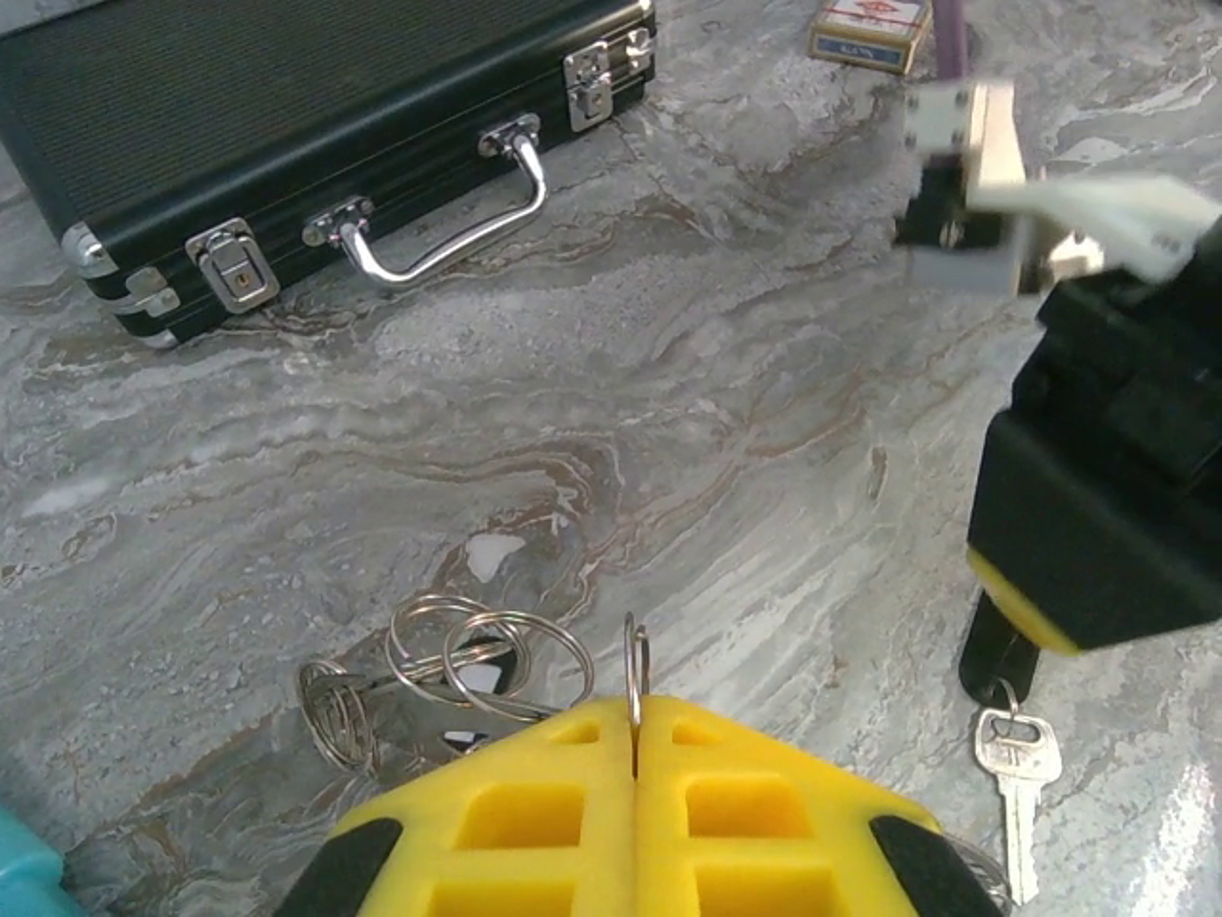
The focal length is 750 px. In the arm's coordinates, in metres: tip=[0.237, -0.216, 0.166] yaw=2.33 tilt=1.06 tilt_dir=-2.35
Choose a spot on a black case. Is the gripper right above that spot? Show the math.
Black case: pixel (205, 148)
Spot straight below the gripper: (663, 880)
Gap right in the picture ≈ -0.186 m
Gap up in the picture ≈ 0.265 m
Picture right, in the arm's axes = (cos(yaw), sin(yaw)) = (cos(2.33), sin(2.33)) = (-0.688, 0.725)
Picture up, in the arm's axes = (-sin(yaw), cos(yaw)) = (-0.725, -0.688)
Move = gap right × picture right + gap up × picture up = -0.186 × (-0.688, 0.725) + 0.265 × (-0.725, -0.688) = (-0.064, -0.317) m
Goal = tip + move = (0.237, -0.216) + (-0.064, -0.317) = (0.173, -0.533) m
Distance to move = √((-0.064)² + (-0.317)²) = 0.323 m
Lined up (within 0.02 m)? 0.323 ≥ 0.02, so no
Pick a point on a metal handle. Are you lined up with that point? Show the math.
Metal handle: pixel (340, 228)
Spot straight below the gripper: (663, 880)
Gap right in the picture ≈ -0.137 m
Gap up in the picture ≈ 0.252 m
Picture right, in the arm's axes = (cos(yaw), sin(yaw)) = (cos(2.33), sin(2.33)) = (-0.688, 0.725)
Picture up, in the arm's axes = (-sin(yaw), cos(yaw)) = (-0.725, -0.688)
Move = gap right × picture right + gap up × picture up = -0.137 × (-0.688, 0.725) + 0.252 × (-0.725, -0.688) = (-0.088, -0.273) m
Goal = tip + move = (0.237, -0.216) + (-0.088, -0.273) = (0.149, -0.489) m
Distance to move = √((-0.088)² + (-0.273)²) = 0.287 m
Lined up (within 0.02 m)? 0.287 ≥ 0.02, so no
